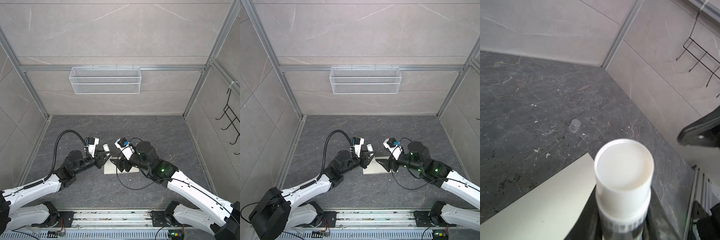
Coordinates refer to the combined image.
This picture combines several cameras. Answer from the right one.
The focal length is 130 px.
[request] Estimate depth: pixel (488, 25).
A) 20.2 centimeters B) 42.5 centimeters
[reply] B) 42.5 centimeters
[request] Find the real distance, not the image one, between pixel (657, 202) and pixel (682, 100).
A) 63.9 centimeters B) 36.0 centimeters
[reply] A) 63.9 centimeters
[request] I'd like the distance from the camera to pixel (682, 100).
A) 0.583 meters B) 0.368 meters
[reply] A) 0.583 meters
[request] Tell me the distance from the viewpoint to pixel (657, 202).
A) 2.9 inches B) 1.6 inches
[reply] A) 2.9 inches
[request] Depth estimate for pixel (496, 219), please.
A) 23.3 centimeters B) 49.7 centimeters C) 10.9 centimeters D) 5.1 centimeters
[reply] A) 23.3 centimeters
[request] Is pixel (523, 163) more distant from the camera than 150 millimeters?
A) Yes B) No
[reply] A) Yes
